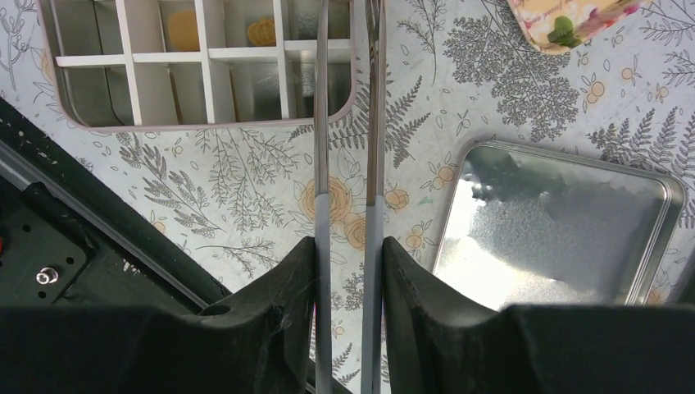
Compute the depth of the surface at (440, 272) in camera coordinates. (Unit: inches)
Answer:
Looks like 11.8 inches.
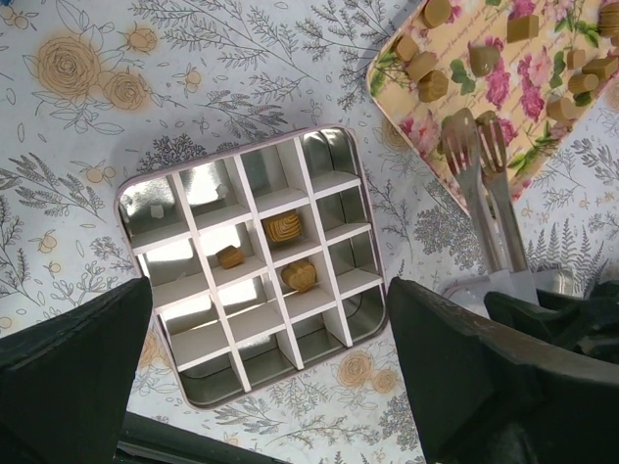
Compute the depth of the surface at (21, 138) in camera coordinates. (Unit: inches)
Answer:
Looks like 11.1 inches.
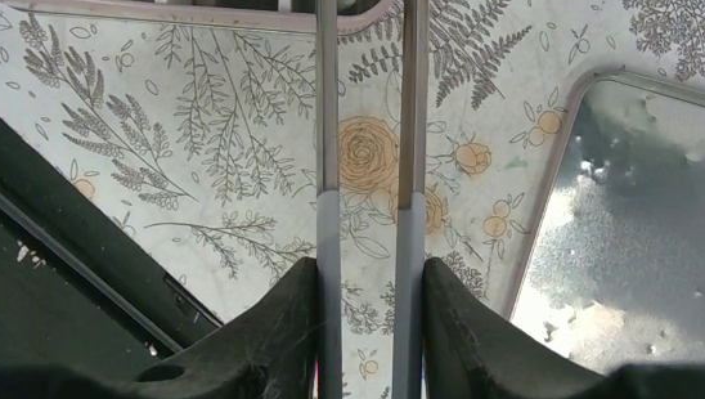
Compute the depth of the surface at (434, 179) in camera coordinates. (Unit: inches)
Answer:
Looks like 11.3 inches.
